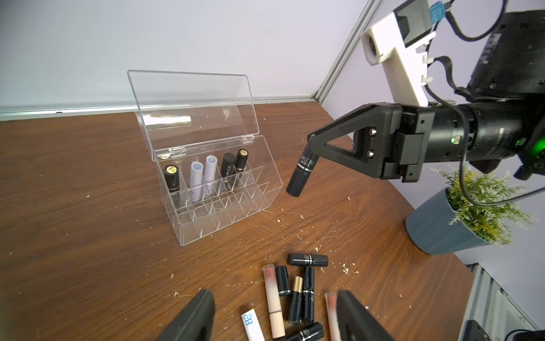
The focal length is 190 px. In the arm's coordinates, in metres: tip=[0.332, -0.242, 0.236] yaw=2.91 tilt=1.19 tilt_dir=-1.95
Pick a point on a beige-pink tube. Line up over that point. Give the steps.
Beige-pink tube: at (271, 287)
Where the gripper would land: (214, 333)
Offset right in the picture: about 0.072 m
Offset up in the picture: about 0.054 m
Picture right, in the arm's axes = (cos(yaw), sin(yaw)) = (cos(2.91), sin(2.91)) = (-0.973, 0.230)
Picture up, in the arm's axes = (-sin(yaw), cos(yaw)) = (-0.230, -0.973)
Move = offset right * picture right + offset up * picture up = 0.072 * (-0.973, 0.230) + 0.054 * (-0.230, -0.973) = (-0.082, -0.036) m
Target = tip + move = (0.332, -0.242) + (-0.082, -0.036) = (0.250, -0.278) m
Length of the move = sqrt((-0.082)^2 + (-0.036)^2) = 0.090 m
Lined up before moving (within 0.02 m)? 0.090 >= 0.02, so no
